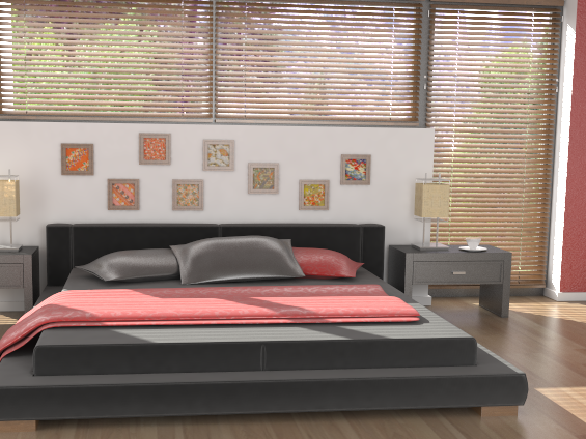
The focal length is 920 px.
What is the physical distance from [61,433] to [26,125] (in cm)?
276

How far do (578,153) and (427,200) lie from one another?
130cm

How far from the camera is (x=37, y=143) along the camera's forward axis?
577 cm

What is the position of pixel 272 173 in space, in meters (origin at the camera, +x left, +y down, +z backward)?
(0.14, -0.30, -6.03)

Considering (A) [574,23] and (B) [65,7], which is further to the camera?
(A) [574,23]

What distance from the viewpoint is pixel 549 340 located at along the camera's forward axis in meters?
5.29

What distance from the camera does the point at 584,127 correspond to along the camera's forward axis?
6.45 m

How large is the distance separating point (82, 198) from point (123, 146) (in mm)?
423

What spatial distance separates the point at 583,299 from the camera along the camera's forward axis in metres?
6.56

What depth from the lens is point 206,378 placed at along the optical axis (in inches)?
143

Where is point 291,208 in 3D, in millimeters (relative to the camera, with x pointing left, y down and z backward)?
(7, -70, -6074)

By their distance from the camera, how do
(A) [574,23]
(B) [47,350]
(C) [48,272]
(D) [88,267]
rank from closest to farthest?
(B) [47,350]
(D) [88,267]
(C) [48,272]
(A) [574,23]

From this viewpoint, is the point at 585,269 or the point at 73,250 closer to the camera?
the point at 73,250

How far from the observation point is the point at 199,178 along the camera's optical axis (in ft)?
19.5

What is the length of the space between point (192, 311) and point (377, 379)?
926 mm

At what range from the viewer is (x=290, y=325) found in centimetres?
409

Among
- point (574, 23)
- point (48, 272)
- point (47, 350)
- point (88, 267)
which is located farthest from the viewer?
point (574, 23)

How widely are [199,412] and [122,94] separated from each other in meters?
3.10

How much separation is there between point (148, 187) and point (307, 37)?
1490 mm

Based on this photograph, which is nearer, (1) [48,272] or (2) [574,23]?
(1) [48,272]

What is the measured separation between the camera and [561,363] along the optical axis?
4.74 m

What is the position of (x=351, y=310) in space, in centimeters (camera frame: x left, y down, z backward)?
(-27, 42, -423)

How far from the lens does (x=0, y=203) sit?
5478 mm
